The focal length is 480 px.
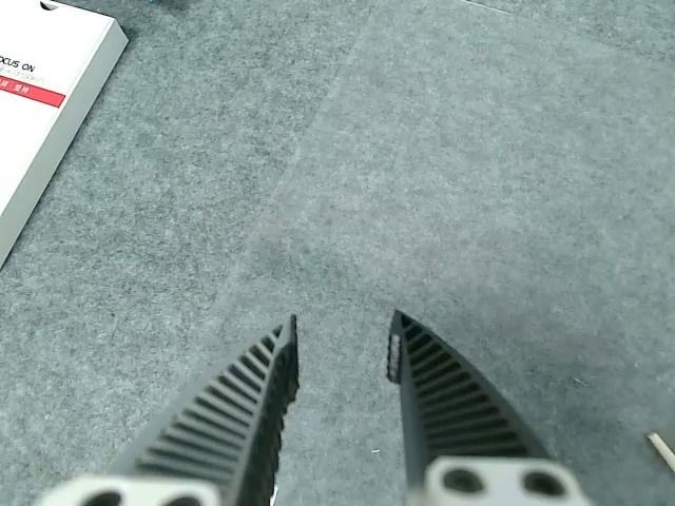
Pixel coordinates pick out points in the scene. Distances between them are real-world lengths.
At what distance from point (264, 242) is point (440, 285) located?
0.108 meters

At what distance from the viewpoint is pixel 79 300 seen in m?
0.285

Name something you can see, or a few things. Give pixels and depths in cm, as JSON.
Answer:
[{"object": "white box", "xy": [42, 95], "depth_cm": 30.1}]

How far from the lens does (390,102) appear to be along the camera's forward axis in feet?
1.022

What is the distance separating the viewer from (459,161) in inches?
11.72

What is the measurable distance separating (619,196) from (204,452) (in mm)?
290

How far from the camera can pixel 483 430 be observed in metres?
0.086

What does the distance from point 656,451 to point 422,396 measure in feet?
0.740

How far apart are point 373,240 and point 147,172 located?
5.98 inches

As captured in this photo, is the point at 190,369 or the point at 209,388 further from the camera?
the point at 190,369

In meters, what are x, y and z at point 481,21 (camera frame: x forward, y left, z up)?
(0.325, -0.099, 0.159)

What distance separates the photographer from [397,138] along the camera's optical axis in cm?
30.4

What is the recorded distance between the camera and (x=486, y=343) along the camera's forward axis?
26.7 cm

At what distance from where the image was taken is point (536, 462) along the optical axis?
0.246 feet

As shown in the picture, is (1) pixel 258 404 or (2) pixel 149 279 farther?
(2) pixel 149 279

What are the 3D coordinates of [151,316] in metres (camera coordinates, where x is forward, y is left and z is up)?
(0.280, 0.108, -0.036)

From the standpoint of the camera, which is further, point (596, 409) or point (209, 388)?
point (596, 409)

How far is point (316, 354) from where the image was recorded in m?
0.269
